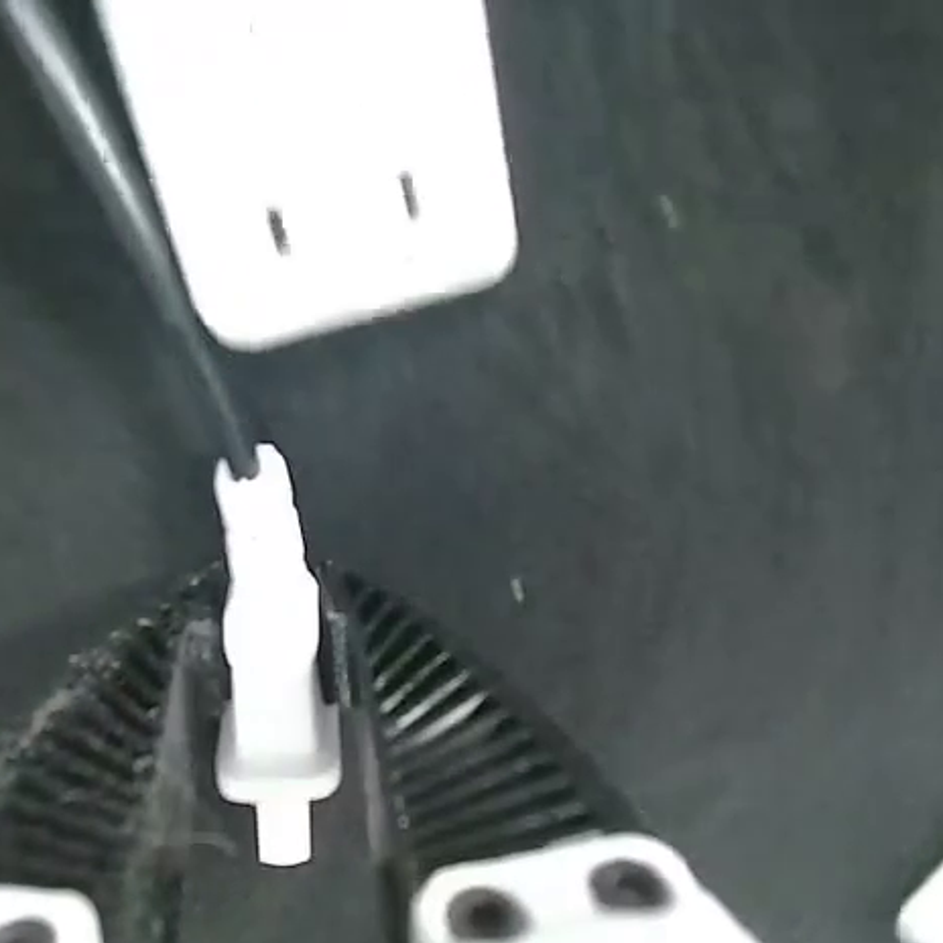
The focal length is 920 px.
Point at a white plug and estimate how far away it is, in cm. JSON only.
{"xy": [322, 147], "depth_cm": 7.7}
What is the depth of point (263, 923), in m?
0.143
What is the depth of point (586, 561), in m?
0.121
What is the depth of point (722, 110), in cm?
9.8
